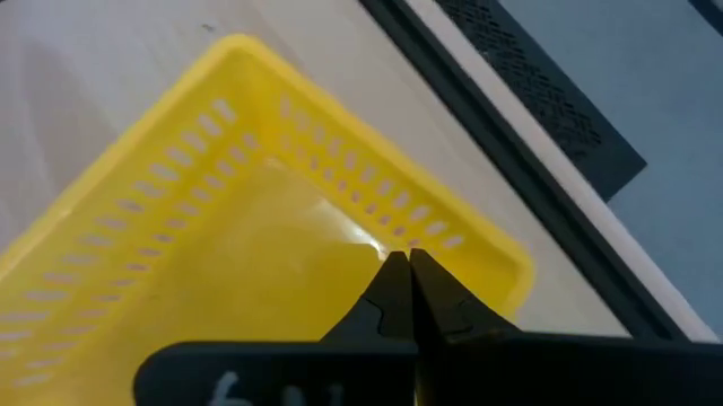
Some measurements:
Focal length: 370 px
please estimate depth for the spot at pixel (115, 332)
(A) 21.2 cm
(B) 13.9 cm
B
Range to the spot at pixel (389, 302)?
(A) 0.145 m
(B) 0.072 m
B
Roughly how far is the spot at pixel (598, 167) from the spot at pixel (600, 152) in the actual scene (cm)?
2.3 cm
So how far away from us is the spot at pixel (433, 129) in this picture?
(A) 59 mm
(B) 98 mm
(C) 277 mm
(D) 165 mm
D
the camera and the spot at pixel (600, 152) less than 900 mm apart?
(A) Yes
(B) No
A
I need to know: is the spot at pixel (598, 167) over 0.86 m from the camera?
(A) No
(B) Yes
A
